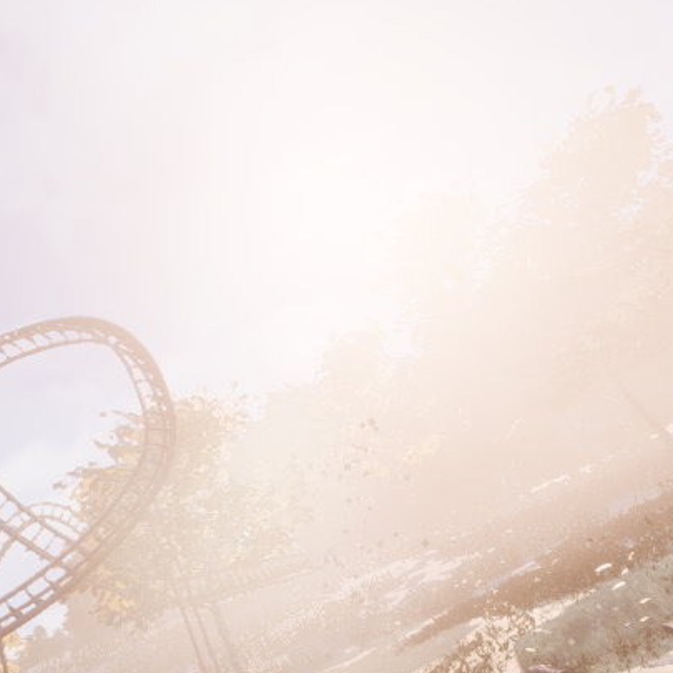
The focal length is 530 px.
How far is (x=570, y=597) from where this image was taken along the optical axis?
1639 centimetres

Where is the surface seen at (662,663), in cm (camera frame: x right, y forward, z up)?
(665, 1100, -680)

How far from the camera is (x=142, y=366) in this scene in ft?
83.7

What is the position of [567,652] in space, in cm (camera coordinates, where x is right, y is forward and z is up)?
(609, 1399, -847)

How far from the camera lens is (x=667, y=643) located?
12037mm

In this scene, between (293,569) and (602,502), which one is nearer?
(293,569)

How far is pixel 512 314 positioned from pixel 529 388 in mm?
8639

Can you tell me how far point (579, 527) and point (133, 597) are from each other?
2877cm

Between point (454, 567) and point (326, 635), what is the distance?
43.0ft

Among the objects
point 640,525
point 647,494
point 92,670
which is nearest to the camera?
point 640,525

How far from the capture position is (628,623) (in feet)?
44.3

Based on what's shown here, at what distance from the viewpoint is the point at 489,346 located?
59.1 meters

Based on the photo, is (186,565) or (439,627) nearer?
(439,627)

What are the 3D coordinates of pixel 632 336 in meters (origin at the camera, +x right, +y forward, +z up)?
(26.97, 52.34, -0.44)

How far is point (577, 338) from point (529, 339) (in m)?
4.89

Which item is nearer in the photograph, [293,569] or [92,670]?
[293,569]

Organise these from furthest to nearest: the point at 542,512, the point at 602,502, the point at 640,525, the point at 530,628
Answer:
1. the point at 542,512
2. the point at 602,502
3. the point at 640,525
4. the point at 530,628

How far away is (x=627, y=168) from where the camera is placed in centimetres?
6547

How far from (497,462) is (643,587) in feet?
177

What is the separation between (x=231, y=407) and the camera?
39307mm

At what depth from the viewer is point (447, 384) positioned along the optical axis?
68388 mm

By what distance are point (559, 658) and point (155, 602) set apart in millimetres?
24565

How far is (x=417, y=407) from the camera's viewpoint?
62.7 metres
